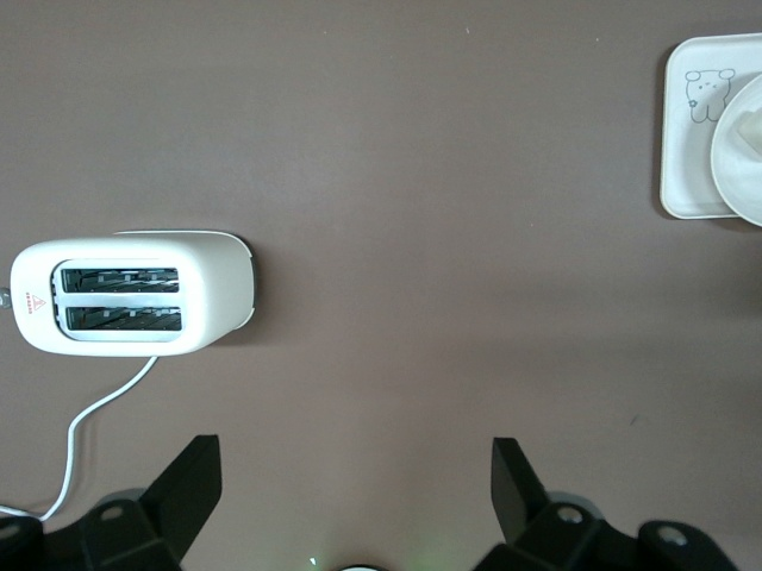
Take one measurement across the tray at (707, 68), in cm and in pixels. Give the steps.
Real size ≈ 22.1 cm
Edges: (706, 218), (715, 37)
Size in pixels = √((715 - 706)² + (218 - 37)²) = 181 px
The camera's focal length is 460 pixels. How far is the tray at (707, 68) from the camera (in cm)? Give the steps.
Depth = focal length · real size / size in pixels = 460 · 22.1 / 181 = 56.2 cm
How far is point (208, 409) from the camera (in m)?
0.67
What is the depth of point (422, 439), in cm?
66.3
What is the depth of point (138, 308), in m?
0.52
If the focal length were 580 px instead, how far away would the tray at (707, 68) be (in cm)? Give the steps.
Depth = focal length · real size / size in pixels = 580 · 22.1 / 181 = 70.8 cm
